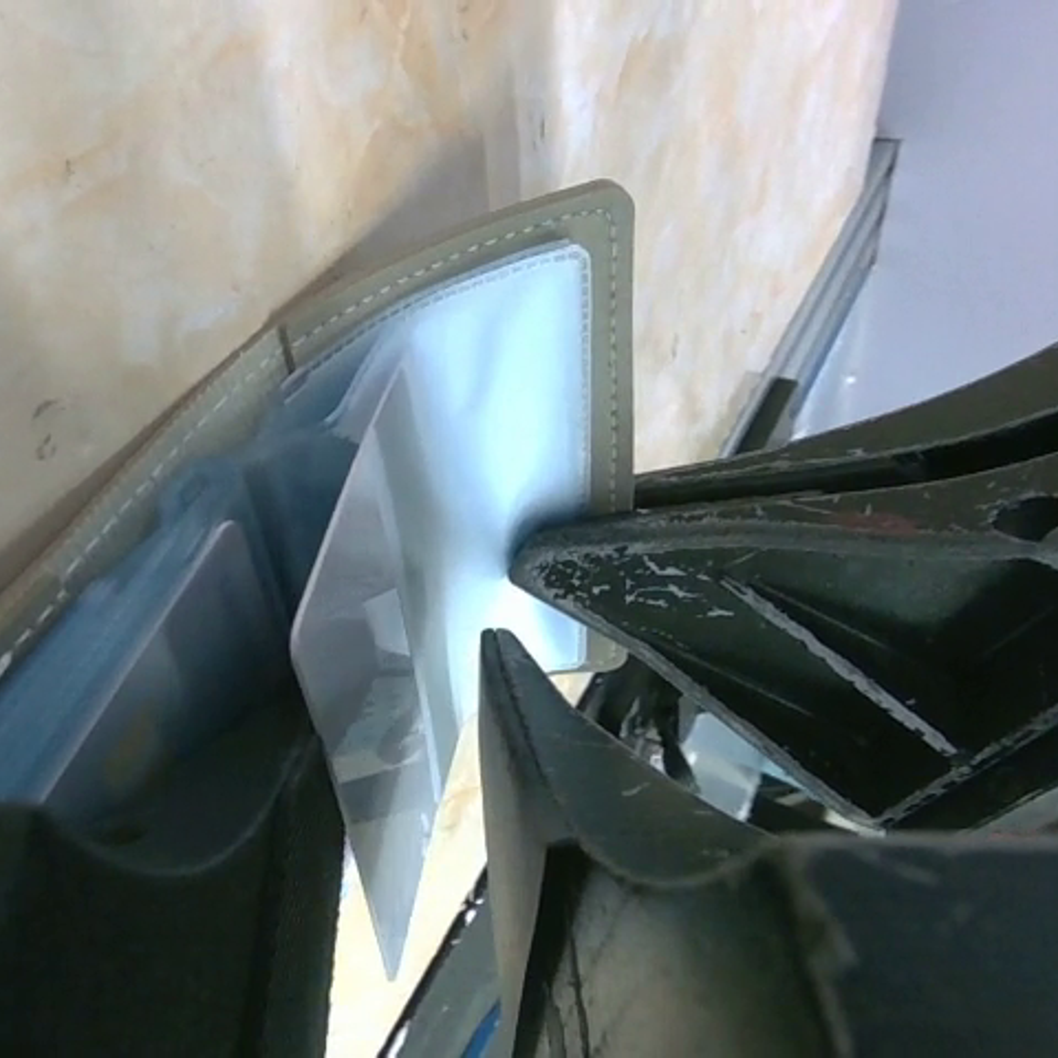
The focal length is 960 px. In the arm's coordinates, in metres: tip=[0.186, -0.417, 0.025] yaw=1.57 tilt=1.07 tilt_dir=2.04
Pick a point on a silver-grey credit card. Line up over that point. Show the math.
Silver-grey credit card: at (375, 640)
Going straight down, the gripper lands at: (416, 652)
Gap right in the picture ≈ -0.018 m
Gap up in the picture ≈ 0.013 m
Picture right, in the arm's axes = (cos(yaw), sin(yaw)) = (cos(1.57), sin(1.57)) = (0.001, 1.000)
Picture up, in the arm's axes = (-sin(yaw), cos(yaw)) = (-1.000, 0.001)
Move = gap right * picture right + gap up * picture up = -0.018 * (0.001, 1.000) + 0.013 * (-1.000, 0.001) = (-0.013, -0.018) m
New position = tip + move = (0.186, -0.417) + (-0.013, -0.018) = (0.173, -0.435) m
Length of the move = sqrt((-0.013)^2 + (-0.018)^2) = 0.022 m
Lined up before the move (within 0.02 m)? 0.022 >= 0.02, so no
